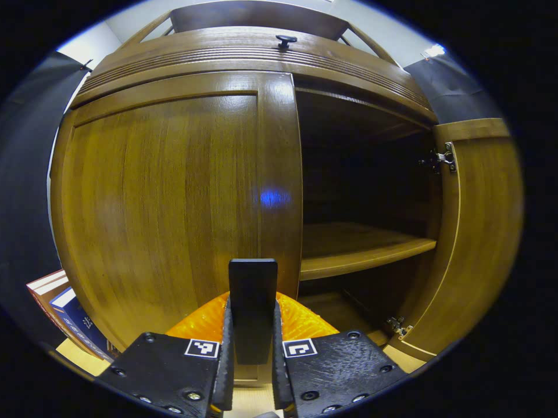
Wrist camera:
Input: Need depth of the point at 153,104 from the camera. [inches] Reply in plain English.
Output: From where the picture was taken, the point at 153,104 is about 4.3 inches away.
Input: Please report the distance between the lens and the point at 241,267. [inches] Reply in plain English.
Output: The range from the camera to the point at 241,267 is 4.5 inches.
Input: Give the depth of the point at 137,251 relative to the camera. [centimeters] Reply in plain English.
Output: The point at 137,251 lies at roughly 12.0 centimeters from the camera.
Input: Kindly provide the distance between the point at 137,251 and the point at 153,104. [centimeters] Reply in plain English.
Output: A string stretched from the point at 137,251 to the point at 153,104 would measure 14.8 centimeters.
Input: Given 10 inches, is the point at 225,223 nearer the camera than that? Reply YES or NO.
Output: YES.
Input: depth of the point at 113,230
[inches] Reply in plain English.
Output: The distance from the camera to the point at 113,230 is 4.4 inches.
